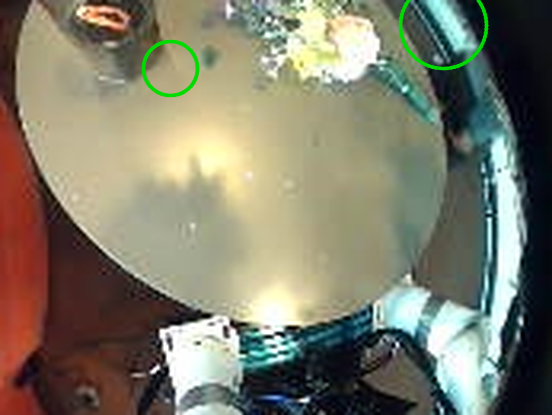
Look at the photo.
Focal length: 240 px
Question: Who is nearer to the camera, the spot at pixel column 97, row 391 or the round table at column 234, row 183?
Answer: The round table at column 234, row 183.

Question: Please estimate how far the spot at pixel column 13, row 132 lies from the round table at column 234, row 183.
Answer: 104 cm.

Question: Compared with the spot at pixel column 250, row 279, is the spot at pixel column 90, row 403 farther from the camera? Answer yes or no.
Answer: Yes.

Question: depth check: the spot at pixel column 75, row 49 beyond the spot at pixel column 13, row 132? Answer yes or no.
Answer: No.

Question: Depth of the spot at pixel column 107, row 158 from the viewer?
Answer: 27 cm.

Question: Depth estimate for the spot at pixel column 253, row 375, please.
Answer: 45 cm.

